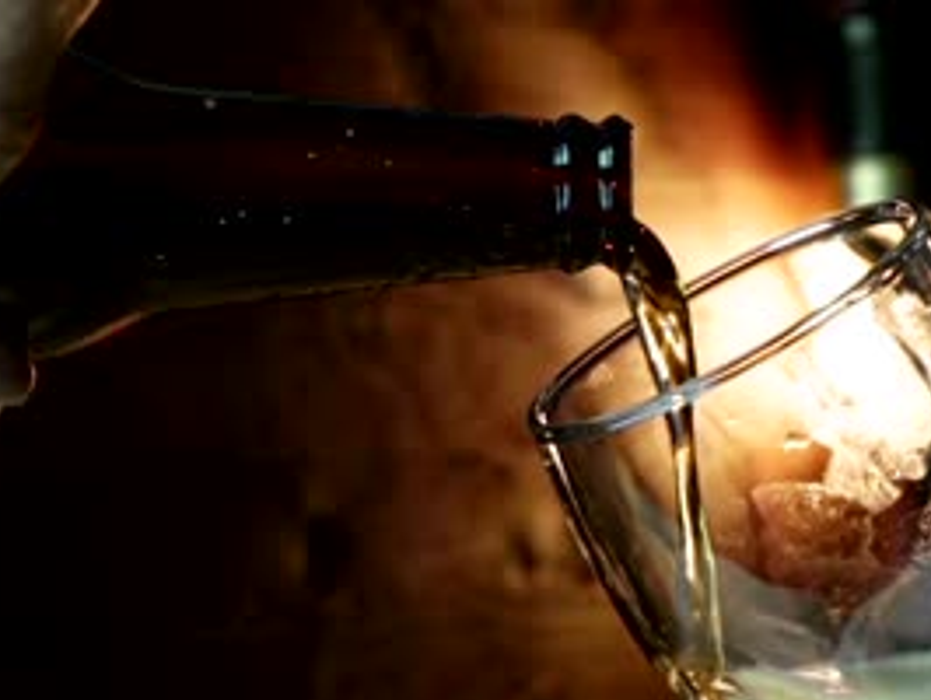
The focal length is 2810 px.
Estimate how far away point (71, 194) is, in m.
0.523
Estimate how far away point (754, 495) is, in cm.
48.7
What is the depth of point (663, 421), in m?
0.481
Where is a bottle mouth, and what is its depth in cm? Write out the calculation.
Pixel: (593, 187)
Opposite edges: (586, 267), (593, 124)
Span in pixels = sqrt((593 - 586)^2 + (267 - 124)^2) = 143 px
Real span ≈ 2.7 cm
Distance from the camera = focal length * real span / span in pixels = 2810 * 2.7 / 143 = 53.1 cm
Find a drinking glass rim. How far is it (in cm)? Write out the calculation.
Pixel: (750, 355)
Opposite edges: (537, 435), (929, 211)
Span in pixels = sqrt((929 - 537)^2 + (435 - 211)^2) = 451 px
Real span ≈ 8.0 cm
Distance from the camera = focal length * real span / span in pixels = 2810 * 8.0 / 451 = 49.8 cm
